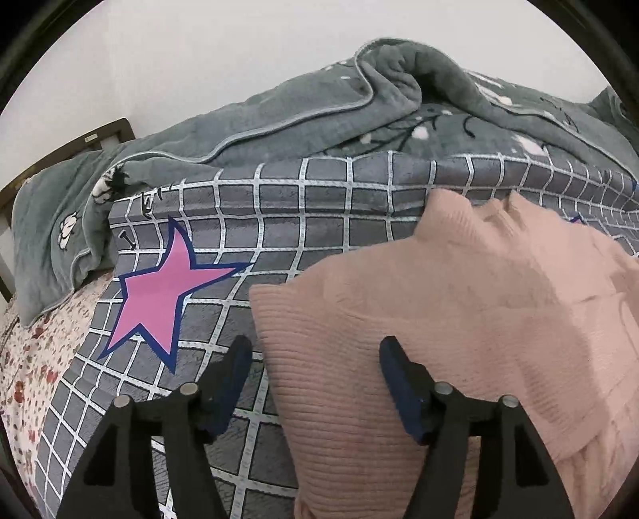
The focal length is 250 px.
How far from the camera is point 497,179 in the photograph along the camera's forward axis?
0.617ft

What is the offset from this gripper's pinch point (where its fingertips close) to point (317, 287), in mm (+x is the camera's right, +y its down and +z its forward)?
(1, -29, 16)

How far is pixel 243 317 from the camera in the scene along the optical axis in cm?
16.9

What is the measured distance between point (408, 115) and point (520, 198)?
158mm

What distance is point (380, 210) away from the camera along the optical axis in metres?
0.23

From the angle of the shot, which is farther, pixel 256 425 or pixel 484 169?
pixel 484 169

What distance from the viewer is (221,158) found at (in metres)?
0.24

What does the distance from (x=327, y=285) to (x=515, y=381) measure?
0.414 ft

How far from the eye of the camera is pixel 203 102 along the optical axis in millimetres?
562

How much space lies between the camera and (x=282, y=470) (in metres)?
0.09

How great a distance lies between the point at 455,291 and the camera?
5.67 inches

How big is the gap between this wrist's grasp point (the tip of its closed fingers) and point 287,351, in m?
0.02

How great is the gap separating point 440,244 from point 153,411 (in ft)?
0.69

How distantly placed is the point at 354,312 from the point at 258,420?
8.0 centimetres

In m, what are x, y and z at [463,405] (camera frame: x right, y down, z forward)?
(0.049, 0.042, 0.063)

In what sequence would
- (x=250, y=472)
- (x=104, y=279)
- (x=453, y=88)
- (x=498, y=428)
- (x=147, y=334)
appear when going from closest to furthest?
(x=498, y=428)
(x=250, y=472)
(x=147, y=334)
(x=453, y=88)
(x=104, y=279)

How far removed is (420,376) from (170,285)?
0.747ft

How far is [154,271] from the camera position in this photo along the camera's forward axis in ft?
0.79

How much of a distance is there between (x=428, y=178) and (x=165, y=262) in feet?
0.96

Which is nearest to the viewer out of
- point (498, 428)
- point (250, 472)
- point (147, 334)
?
point (498, 428)

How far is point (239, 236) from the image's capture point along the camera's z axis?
24.7cm

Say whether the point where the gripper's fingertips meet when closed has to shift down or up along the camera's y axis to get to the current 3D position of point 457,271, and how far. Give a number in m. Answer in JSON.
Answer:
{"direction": "up", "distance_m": 0.039}

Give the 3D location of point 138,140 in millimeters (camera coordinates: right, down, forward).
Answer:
(-376, -289, 356)

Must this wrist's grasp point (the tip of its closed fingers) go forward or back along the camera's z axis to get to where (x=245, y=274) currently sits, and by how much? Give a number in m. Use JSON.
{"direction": "forward", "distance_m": 0.080}

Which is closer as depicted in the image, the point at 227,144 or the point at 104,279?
the point at 227,144

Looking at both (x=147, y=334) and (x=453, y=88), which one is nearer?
(x=147, y=334)

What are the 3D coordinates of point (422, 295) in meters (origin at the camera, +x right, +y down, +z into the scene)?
(0.068, 0.012, 0.148)
